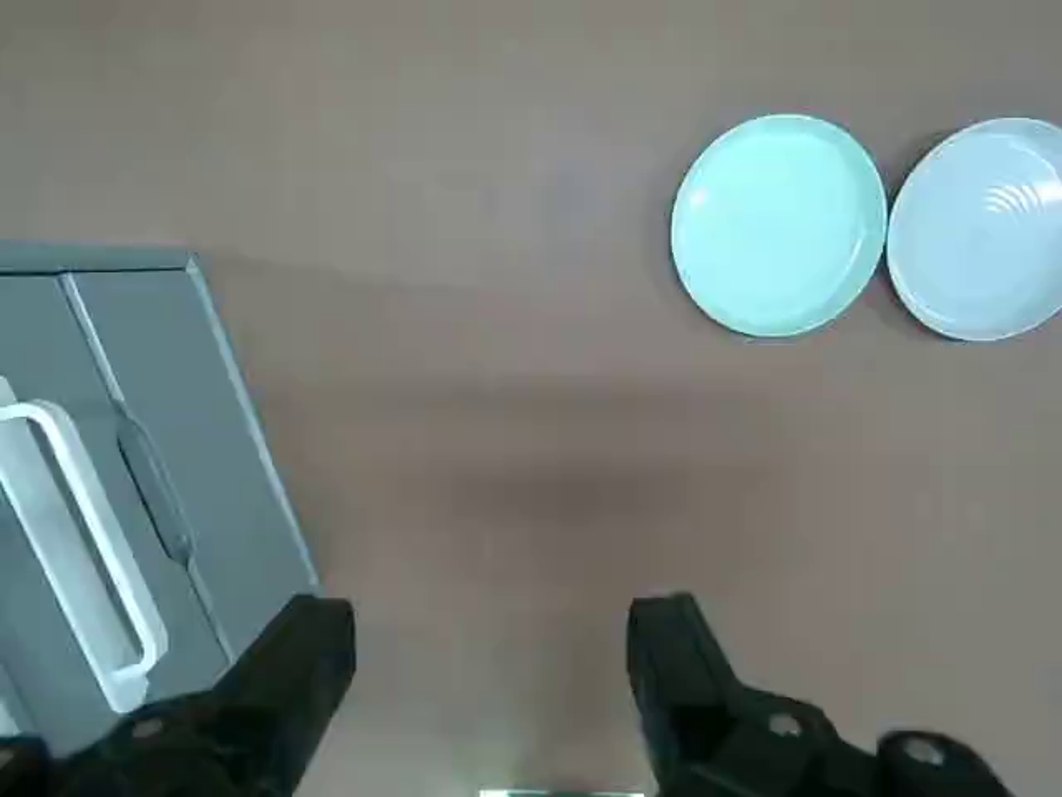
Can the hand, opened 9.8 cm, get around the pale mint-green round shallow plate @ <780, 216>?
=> No
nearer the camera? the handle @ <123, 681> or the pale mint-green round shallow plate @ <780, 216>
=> The handle
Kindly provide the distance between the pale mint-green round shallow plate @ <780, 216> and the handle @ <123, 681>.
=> 58.9 cm
